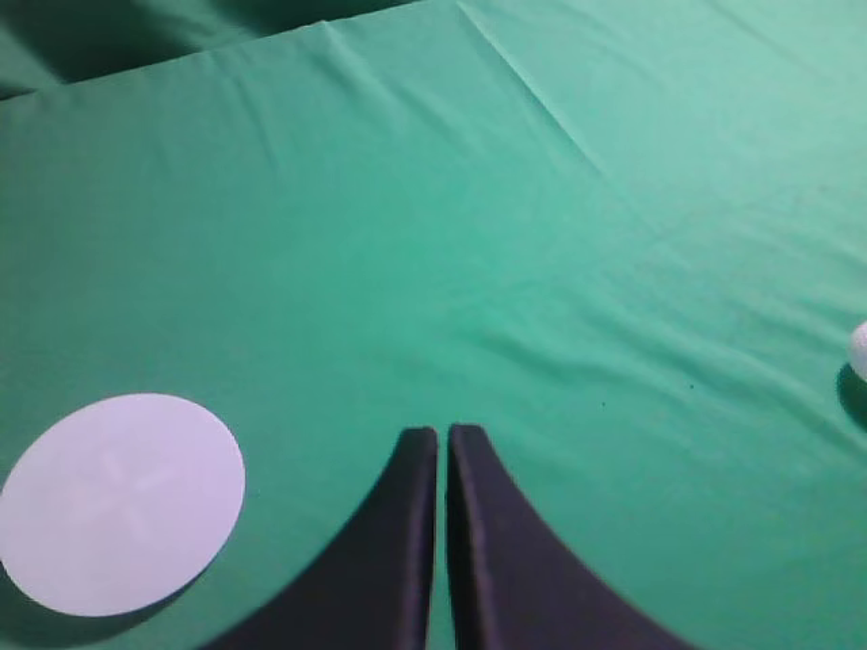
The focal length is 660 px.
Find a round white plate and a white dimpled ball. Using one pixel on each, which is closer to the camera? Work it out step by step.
Round white plate: pixel (122, 501), depth ≈ 34.5 cm
White dimpled ball: pixel (859, 337), depth ≈ 38.3 cm
Comparison: 34.5 < 38.3
Closer: round white plate
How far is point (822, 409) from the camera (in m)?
0.375
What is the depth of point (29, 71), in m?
0.574
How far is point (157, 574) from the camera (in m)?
0.324
